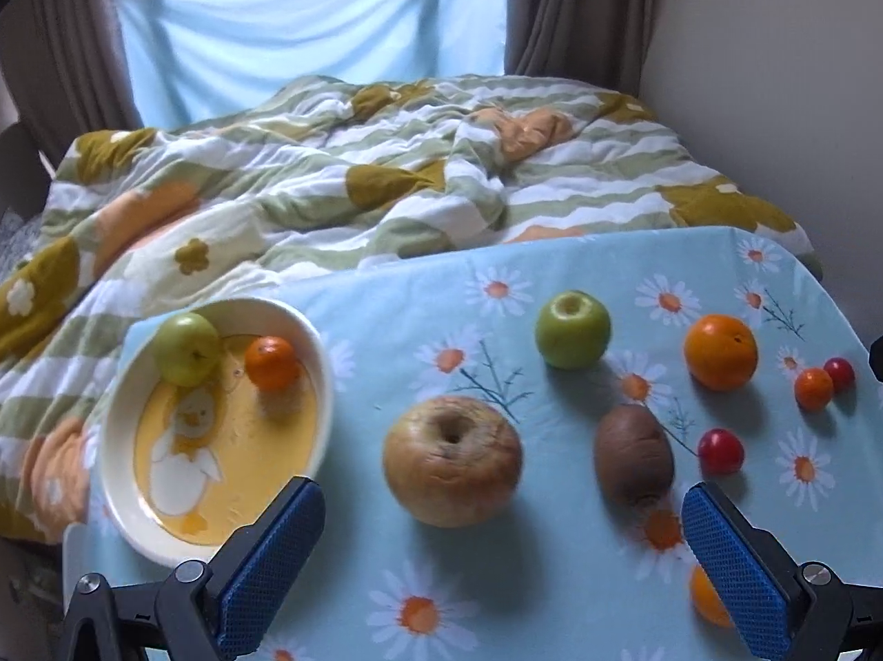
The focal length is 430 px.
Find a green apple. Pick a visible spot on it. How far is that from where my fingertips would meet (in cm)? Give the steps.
Where the fingertips would meet: pixel (505, 470), depth ≈ 13.1 cm
Green apple: pixel (571, 326), depth ≈ 26.5 cm
Ahead = object depth − fingertip depth = 26.5 − 13.1 = 13.4 cm
Right of the fingertips ≈ 4.2 cm
Down from the fingertips ≈ -5.6 cm
Distance = √(ahead² + right² + down²) = √(13.4² + 4.2² + (-5.6)²) = 15.1 cm
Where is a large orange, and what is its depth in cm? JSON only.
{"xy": [721, 348], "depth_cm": 26.7}
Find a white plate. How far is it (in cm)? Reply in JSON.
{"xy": [261, 317], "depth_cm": 27.6}
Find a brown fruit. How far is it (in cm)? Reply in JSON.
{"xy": [633, 456], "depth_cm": 22.8}
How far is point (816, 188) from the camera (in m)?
0.673
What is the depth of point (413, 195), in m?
0.597
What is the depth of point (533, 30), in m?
1.055
